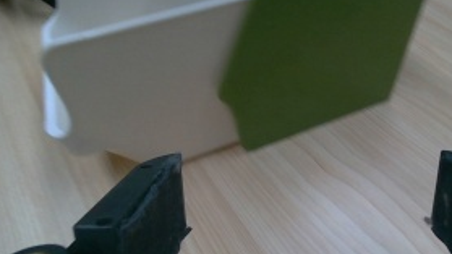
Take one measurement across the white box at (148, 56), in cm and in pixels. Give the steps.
Physical size ≈ 8.7 cm
Opposite edges: (42, 56), (226, 56)
Size in the image = 226 − 42 = 184 px
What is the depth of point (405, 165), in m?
0.257
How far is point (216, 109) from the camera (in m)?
0.228
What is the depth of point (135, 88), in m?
0.189
